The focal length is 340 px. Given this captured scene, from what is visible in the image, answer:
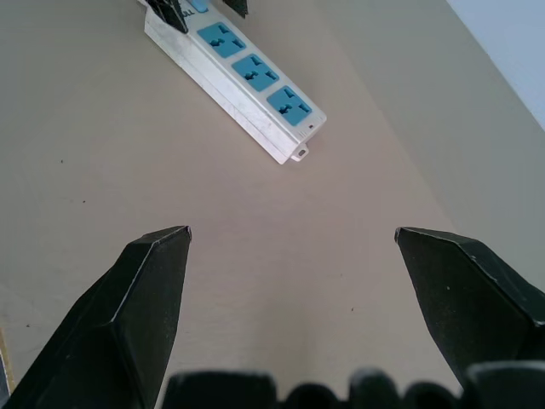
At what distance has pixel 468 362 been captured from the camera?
71 millimetres

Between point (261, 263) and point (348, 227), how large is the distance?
0.330ft

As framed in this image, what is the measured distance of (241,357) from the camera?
0.22 m

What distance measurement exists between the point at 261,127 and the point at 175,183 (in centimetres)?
8.7

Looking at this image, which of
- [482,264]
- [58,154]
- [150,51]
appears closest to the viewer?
[482,264]

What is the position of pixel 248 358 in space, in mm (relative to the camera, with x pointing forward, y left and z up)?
(224, 13, -104)

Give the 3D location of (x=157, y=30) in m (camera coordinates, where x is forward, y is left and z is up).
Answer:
(0.286, 0.094, 0.148)

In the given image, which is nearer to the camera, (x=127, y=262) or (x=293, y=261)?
(x=127, y=262)

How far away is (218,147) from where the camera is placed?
0.29 metres

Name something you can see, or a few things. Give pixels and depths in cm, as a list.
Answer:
- strip [243, 72]: 27.9 cm

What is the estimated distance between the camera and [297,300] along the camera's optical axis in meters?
0.26

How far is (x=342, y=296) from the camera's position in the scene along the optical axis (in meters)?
0.28

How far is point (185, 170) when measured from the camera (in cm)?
26.3

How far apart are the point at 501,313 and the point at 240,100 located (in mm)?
252

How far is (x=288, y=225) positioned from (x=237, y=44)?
165 mm

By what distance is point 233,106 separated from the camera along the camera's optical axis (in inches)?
11.35

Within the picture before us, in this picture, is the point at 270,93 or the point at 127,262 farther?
the point at 270,93

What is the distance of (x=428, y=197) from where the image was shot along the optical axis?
38.6 cm
